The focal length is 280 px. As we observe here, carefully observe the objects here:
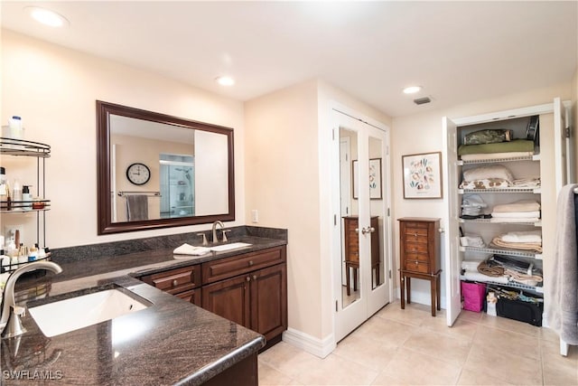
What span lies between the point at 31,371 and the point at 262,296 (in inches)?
69.9

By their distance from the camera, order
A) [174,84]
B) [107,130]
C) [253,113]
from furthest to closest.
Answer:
[253,113] > [174,84] > [107,130]

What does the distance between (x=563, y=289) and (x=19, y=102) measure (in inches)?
125

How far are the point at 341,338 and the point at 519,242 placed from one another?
203 centimetres

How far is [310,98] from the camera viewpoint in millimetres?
2398

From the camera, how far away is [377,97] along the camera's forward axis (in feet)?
9.44

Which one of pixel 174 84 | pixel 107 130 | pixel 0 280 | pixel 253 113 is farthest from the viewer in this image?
pixel 253 113

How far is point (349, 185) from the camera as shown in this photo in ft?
9.04

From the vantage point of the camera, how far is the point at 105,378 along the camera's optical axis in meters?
0.67

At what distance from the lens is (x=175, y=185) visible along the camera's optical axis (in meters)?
2.41

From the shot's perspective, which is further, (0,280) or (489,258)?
(489,258)

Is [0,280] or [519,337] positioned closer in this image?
[0,280]

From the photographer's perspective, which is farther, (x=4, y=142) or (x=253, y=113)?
(x=253, y=113)

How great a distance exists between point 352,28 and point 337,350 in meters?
2.44

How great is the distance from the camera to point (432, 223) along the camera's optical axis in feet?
9.98

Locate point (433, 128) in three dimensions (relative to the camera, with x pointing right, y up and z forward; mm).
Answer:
(1729, 770, 3371)

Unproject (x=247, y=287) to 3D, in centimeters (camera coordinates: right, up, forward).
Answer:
(-34, -75, 226)

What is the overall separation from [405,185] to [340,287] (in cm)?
168

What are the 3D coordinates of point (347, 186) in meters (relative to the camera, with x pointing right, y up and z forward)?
(0.56, 0.06, 2.72)

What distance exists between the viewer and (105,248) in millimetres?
2002

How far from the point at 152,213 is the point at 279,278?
1213mm

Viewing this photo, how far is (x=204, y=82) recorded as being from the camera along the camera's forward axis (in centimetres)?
246

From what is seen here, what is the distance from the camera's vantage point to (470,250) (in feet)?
10.5
